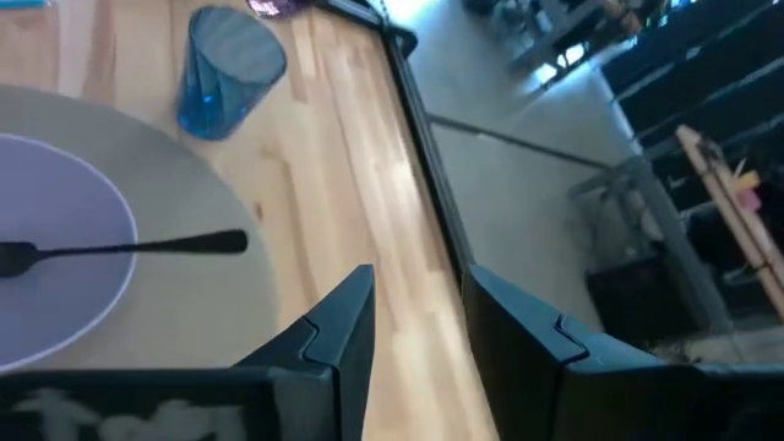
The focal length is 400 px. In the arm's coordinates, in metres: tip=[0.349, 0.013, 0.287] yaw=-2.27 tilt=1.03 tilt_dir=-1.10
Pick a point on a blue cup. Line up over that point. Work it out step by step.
Blue cup: at (235, 59)
Going straight down, the gripper lands at: (197, 403)
Gap right in the image ≈ -0.056 m (measured parallel to the ground, though from here the point appears right of the landing spot)
Gap up in the image ≈ 0.300 m
Image right, in the arm's axes = (cos(yaw), sin(yaw)) = (cos(-2.27), sin(-2.27)) = (-0.644, -0.765)
Image up, in the arm's axes = (-sin(yaw), cos(yaw)) = (0.765, -0.644)
Move = gap right · image right + gap up · image up = -0.056 · (-0.644, -0.765) + 0.300 · (0.765, -0.644) = (0.266, -0.150) m
Goal = tip + move = (0.349, 0.013) + (0.266, -0.150) = (0.615, -0.137) m
Length of the move = √(0.266² + (-0.150)²) = 0.305 m
Lined up to begin with (within 0.02 m)? 0.305 ≥ 0.02, so no
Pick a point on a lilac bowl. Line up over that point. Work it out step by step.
Lilac bowl: at (66, 210)
Going straight down, the gripper lands at: (197, 403)
Gap right in the image ≈ -0.128 m
Gap up in the image ≈ 0.110 m
Image right, in the arm's axes = (cos(yaw), sin(yaw)) = (cos(-2.27), sin(-2.27)) = (-0.644, -0.765)
Image up, in the arm's axes = (-sin(yaw), cos(yaw)) = (0.765, -0.644)
Move = gap right · image right + gap up · image up = -0.128 · (-0.644, -0.765) + 0.110 · (0.765, -0.644) = (0.167, 0.027) m
Goal = tip + move = (0.349, 0.013) + (0.167, 0.027) = (0.516, 0.040) m
Length of the move = √(0.167² + 0.027²) = 0.169 m
Lined up to begin with (within 0.02 m)? 0.169 ≥ 0.02, so no
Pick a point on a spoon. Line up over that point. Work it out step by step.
Spoon: at (222, 243)
Going straight down, the gripper lands at: (197, 403)
Gap right in the image ≈ -0.029 m (measured parallel to the ground, though from here the point appears right of the landing spot)
Gap up in the image ≈ 0.087 m
Image right, in the arm's axes = (cos(yaw), sin(yaw)) = (cos(-2.27), sin(-2.27)) = (-0.644, -0.765)
Image up, in the arm's axes = (-sin(yaw), cos(yaw)) = (0.765, -0.644)
Move = gap right · image right + gap up · image up = -0.029 · (-0.644, -0.765) + 0.087 · (0.765, -0.644) = (0.085, -0.034) m
Goal = tip + move = (0.349, 0.013) + (0.085, -0.034) = (0.434, -0.021) m
Length of the move = √(0.085² + (-0.034)²) = 0.092 m
Lined up to begin with (within 0.02 m)? 0.092 ≥ 0.02, so no
